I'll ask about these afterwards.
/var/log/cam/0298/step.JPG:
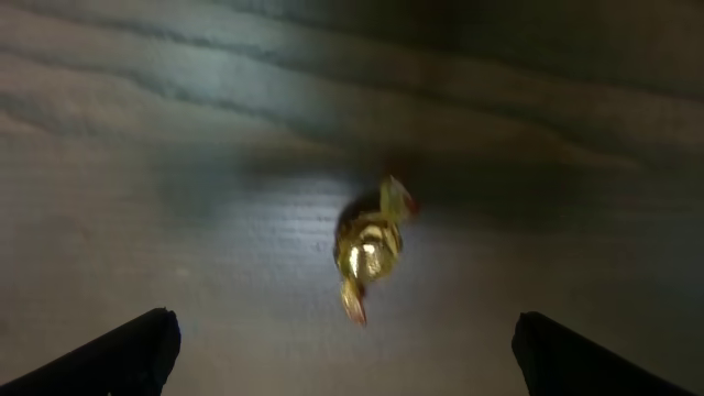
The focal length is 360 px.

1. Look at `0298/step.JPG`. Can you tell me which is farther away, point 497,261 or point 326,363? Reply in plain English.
Ranking point 497,261 and point 326,363 by depth, the farther comes out as point 326,363.
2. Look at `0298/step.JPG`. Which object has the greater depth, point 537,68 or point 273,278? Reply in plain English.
Of point 537,68 and point 273,278, the one with the larger depth is point 273,278.
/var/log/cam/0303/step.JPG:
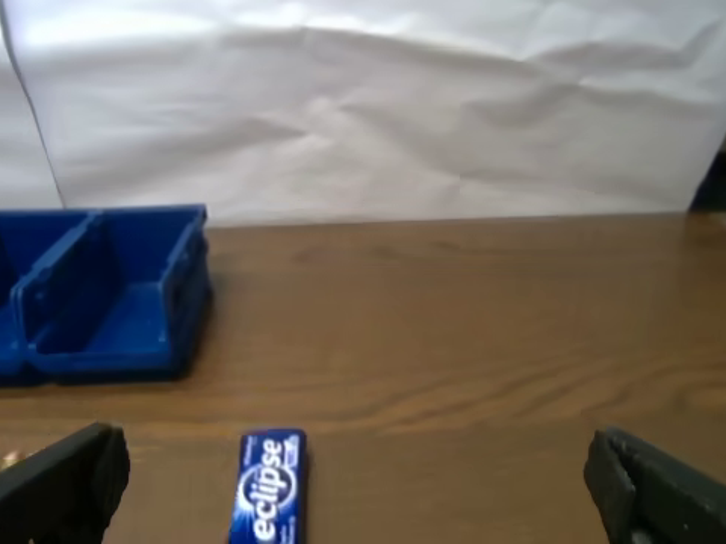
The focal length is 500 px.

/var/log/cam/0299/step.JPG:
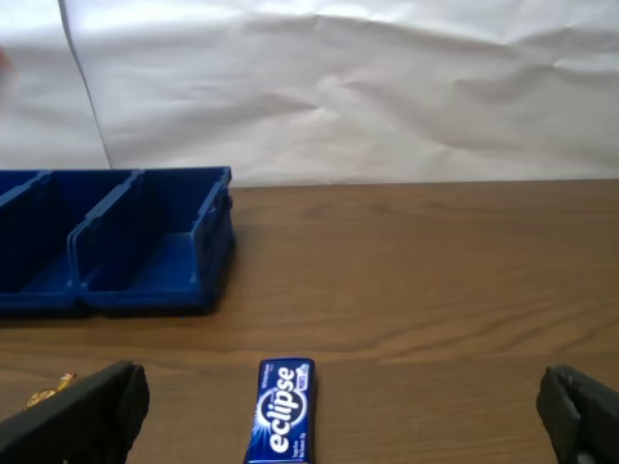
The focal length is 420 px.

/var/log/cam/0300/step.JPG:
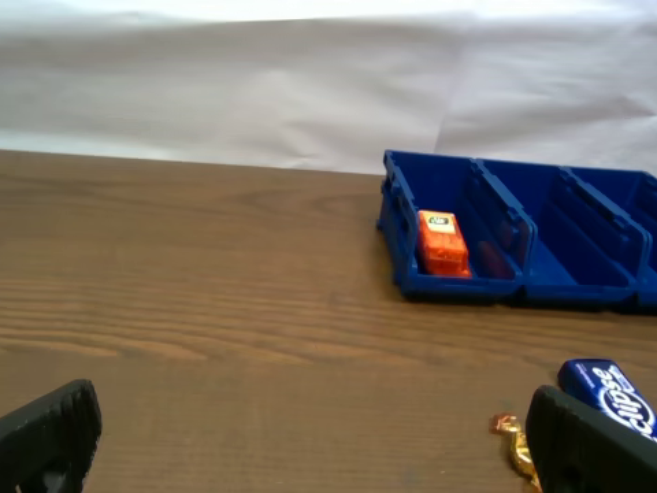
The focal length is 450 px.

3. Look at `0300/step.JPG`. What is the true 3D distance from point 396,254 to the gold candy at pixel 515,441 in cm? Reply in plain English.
The vector from point 396,254 to the gold candy at pixel 515,441 has a length of 19.3 cm.
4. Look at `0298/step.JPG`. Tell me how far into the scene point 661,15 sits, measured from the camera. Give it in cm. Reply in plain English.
In camera coordinates, point 661,15 has a depth of 10.4 cm.
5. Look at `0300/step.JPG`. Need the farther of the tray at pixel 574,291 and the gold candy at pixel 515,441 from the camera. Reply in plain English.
Looking at the tray at pixel 574,291 and the gold candy at pixel 515,441, the one further back is the tray.
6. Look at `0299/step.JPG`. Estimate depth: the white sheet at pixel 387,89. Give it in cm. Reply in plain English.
The distance from the camera to the white sheet at pixel 387,89 is 53.9 cm.
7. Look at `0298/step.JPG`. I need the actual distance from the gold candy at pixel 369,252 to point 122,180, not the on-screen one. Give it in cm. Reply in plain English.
distance from the gold candy at pixel 369,252 to point 122,180 is roughly 8.8 cm
